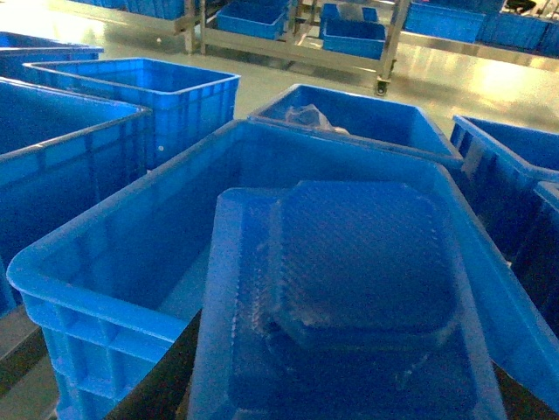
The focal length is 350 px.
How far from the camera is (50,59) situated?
0.882m

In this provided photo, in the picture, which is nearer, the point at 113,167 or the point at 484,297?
the point at 484,297

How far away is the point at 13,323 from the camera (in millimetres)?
331

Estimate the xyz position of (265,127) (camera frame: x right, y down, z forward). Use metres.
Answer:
(-0.035, -0.142, 0.554)

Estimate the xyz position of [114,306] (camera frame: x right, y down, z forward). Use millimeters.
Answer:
(-88, 46, 177)

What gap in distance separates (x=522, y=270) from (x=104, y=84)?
2.557ft

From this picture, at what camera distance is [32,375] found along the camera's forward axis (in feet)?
1.083

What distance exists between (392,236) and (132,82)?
1.105m

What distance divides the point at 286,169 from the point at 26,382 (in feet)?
1.375

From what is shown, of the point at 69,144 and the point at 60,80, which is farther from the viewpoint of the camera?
the point at 60,80

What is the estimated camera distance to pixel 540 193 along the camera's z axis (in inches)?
19.39

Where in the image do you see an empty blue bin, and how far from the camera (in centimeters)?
(106,302), 17.9 centimeters

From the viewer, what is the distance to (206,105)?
0.808 m

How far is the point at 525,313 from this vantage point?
0.238 m

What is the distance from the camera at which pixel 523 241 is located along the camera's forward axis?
1.714 ft

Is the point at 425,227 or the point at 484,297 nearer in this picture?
the point at 425,227

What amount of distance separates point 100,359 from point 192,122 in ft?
2.094

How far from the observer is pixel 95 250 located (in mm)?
254
